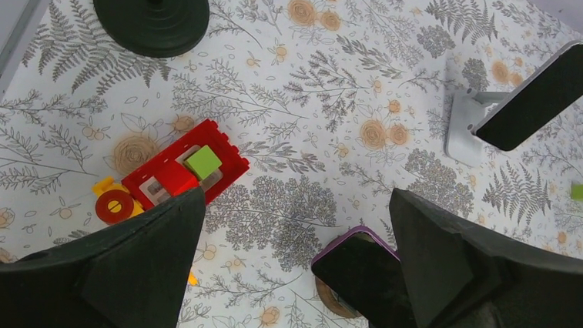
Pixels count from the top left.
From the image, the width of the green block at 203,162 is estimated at 3 centimetres.
